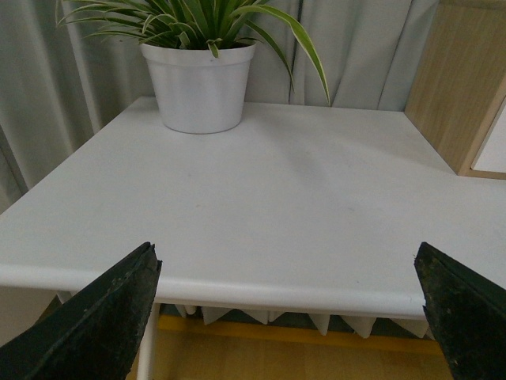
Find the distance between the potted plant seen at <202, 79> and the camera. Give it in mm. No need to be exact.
462 millimeters.
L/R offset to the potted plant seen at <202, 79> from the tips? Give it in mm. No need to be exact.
Left by 84 millimeters.
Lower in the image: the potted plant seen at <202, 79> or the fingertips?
The fingertips.
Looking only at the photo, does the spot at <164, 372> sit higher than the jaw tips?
No.
